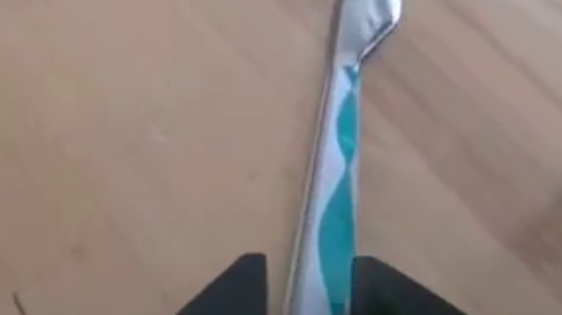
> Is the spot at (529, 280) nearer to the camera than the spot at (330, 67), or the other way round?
spot at (529, 280)
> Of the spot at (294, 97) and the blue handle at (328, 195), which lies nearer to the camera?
blue handle at (328, 195)
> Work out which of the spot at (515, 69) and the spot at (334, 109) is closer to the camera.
spot at (334, 109)
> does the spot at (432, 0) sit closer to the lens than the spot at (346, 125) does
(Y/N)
N
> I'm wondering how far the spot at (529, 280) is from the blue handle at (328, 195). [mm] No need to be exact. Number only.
47
